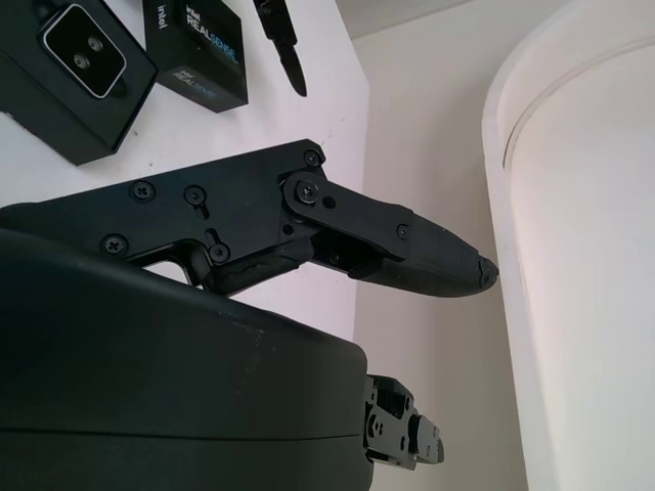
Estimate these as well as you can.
Q: Hey, which is nearer the camera, the spot at pixel column 279, row 132 or the spot at pixel column 591, row 51? Tell me briefly.
A: the spot at pixel column 279, row 132
Q: If I'm looking through this camera, how far away is the spot at pixel column 438, row 80? Report lengths in centimetres. Tell me briefly.
A: The camera is 116.6 cm from the spot at pixel column 438, row 80.
Q: What's the depth of the spot at pixel column 491, row 341 in this frame? Report lengths in centimetres. Tell me briefly.
A: Its depth is about 84.8 cm.
Q: In this picture, how far from the camera is the spot at pixel column 438, row 392? Report lengths in centimetres. Tell me briefly.
A: The camera is 83.9 cm from the spot at pixel column 438, row 392.
Q: Tell me the distance between the spot at pixel column 525, row 444 and the spot at pixel column 279, row 132. Report lengths in centimetres. Tell me briefly.
A: 59.9 cm
